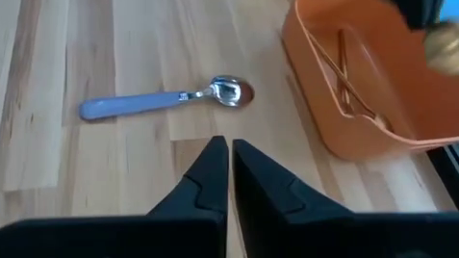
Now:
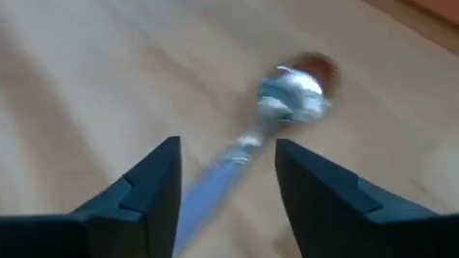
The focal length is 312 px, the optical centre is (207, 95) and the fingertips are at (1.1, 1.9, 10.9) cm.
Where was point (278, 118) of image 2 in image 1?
[213, 96]
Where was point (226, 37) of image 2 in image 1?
[217, 47]
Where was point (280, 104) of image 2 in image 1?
[217, 91]
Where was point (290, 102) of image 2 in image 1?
[222, 93]
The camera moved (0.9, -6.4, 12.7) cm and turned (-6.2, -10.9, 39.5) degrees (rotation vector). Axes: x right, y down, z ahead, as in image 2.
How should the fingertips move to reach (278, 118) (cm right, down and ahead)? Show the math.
Match in image 1: (213, 96)
Lens distortion: small
With the camera's turn undone = (213, 96) rotated by (6.2, 10.9, -39.5) degrees = (257, 40)
Parallax in y = 40 - 118 = -78 px
Pixels from centre = 40 - 95 = -55 px
Depth = (focal length * move down - pixels from centre * move ahead) / parallax = (312 * (-6.4) - (-55) * 12.7) / (-78) = (-1996.8 - (-698.5)) / (-78) = -1298.3 / (-78) = 16.6 cm
Right of the camera = (x - centre x) * depth / focal length = (278 - 207) * 16.6 / 312 = 3.8 cm
Down from the camera = (y - centre y) * depth / focal length = (118 - 95) * 16.6 / 312 = 1.2 cm
From the fingertips = (right, down, depth) - fingertips = (3.8, 1.2, 16.6) - (1.1, 1.9, 10.9) = (2.7, -0.7, 5.7) cm
If I closed now, would that point be between the fingertips? no
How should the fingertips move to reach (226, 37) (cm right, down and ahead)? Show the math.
Match in image 1: (217, 47)
Lens distortion: small
With the camera's turn undone = (217, 47) rotated by (6.2, 10.9, -39.5) degrees = (228, -2)
Parallax in y = -2 - 37 = -39 px
Pixels from centre = -2 - 95 = -97 px
Depth = (focal length * move down - pixels from centre * move ahead) / parallax = (312 * (-6.4) - (-97) * 12.7) / (-39) = (-1996.8 - (-1231.9)) / (-39) = -764.9 / (-39) = 19.6 cm
Right of the camera = (x - centre x) * depth / focal length = (226 - 207) * 19.6 / 312 = 1.2 cm
Down from the camera = (y - centre y) * depth / focal length = (37 - 95) * 19.6 / 312 = -3.6 cm
From the fingertips = (right, down, depth) - fingertips = (1.2, -3.6, 19.6) - (1.1, 1.9, 10.9) = (0.1, -5.5, 8.7) cm
If I closed now, would that point be between the fingertips? no
